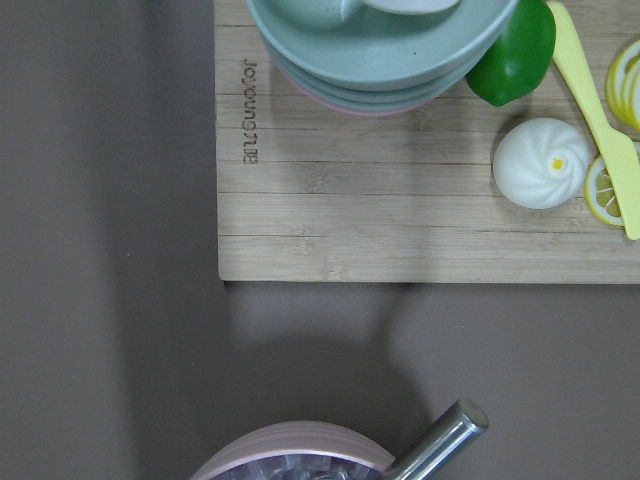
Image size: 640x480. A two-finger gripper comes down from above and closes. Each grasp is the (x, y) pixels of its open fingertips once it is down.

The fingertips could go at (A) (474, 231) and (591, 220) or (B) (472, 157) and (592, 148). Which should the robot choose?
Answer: B

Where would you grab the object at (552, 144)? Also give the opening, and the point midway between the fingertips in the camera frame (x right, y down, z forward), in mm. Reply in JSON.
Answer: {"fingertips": [[532, 221], [533, 105]], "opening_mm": 79, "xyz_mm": [144, -51, 315]}

